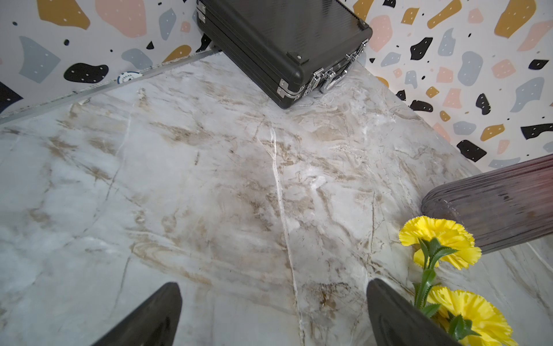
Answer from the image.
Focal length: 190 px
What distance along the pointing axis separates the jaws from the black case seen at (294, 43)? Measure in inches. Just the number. 10.5
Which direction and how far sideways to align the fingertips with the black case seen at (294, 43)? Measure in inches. right: 1.2
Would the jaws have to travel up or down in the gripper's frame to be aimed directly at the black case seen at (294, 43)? up
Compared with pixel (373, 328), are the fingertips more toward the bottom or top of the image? top
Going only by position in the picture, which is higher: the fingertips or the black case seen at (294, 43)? the black case seen at (294, 43)
